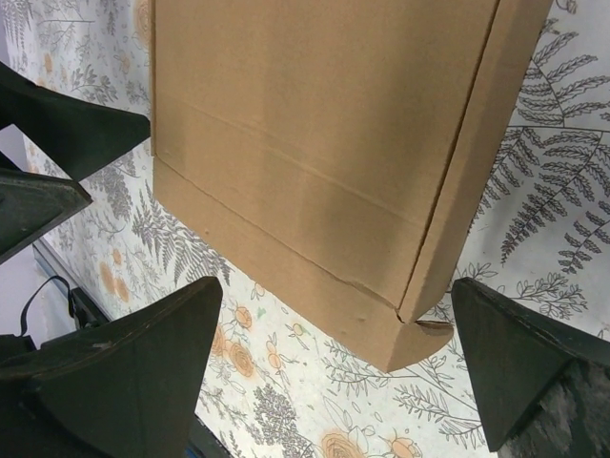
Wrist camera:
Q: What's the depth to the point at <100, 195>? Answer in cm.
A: Approximately 44.5 centimetres.
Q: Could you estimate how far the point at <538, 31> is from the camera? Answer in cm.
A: Approximately 11.2 centimetres.
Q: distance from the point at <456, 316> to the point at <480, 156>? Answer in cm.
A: Approximately 5.7 centimetres.
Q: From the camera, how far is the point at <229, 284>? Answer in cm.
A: Approximately 30.4 centimetres.
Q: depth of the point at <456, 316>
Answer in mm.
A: Approximately 142 millimetres.
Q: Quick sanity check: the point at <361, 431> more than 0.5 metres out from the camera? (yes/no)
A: No.
